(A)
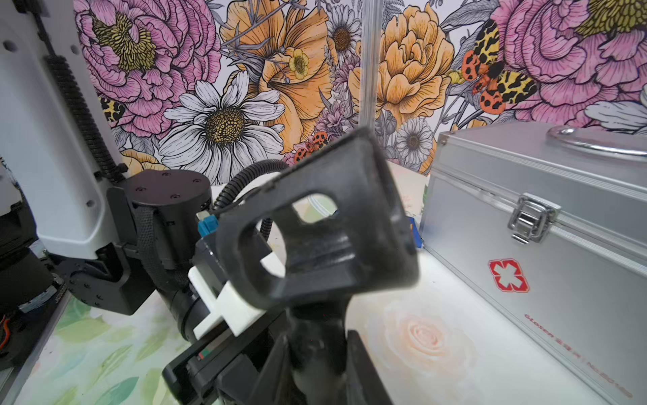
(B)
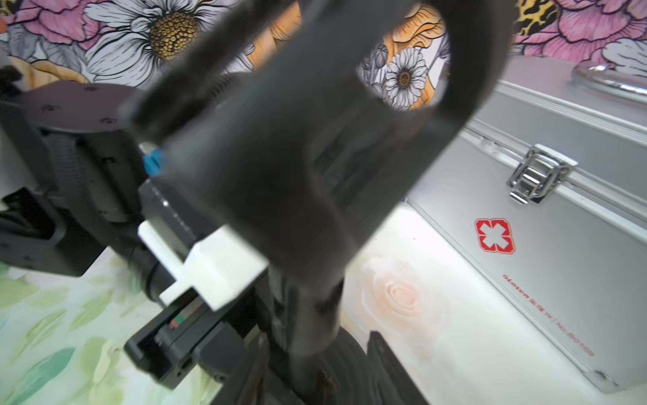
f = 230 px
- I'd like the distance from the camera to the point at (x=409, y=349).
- about 19.8 cm
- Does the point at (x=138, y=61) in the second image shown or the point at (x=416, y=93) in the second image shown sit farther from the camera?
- the point at (x=416, y=93) in the second image shown
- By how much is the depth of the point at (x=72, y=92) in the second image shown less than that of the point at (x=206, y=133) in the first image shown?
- 44.3 cm
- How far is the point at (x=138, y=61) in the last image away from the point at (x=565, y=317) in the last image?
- about 71.7 cm
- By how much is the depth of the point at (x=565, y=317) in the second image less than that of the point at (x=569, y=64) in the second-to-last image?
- 15.2 cm
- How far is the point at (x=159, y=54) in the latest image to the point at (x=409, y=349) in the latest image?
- about 62.9 cm
